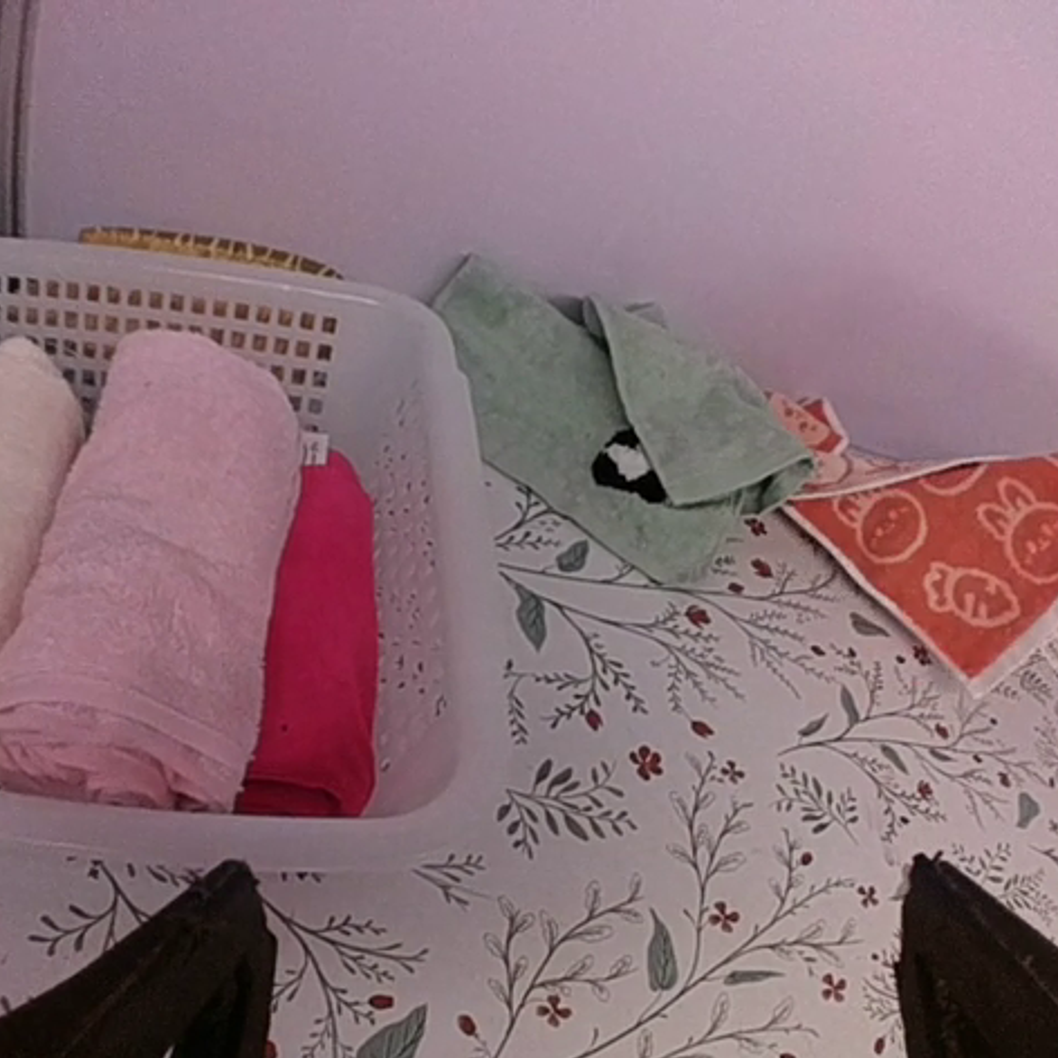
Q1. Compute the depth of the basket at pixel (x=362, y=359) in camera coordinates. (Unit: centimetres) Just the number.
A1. 34.1

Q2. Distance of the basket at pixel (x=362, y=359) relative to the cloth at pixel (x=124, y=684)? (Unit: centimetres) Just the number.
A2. 22.1

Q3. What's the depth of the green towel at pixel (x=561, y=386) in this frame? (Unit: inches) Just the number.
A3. 19.2

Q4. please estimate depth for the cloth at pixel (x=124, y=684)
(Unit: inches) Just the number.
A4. 6.0

